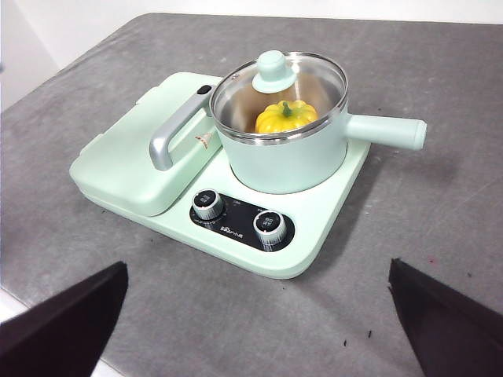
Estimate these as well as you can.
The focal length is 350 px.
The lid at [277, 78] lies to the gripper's right.
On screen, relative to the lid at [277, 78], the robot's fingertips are lower.
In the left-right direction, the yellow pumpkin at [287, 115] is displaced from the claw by 3.6cm to the right.
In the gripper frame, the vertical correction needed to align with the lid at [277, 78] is 4.4cm up.
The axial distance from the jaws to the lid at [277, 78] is 29.2cm.
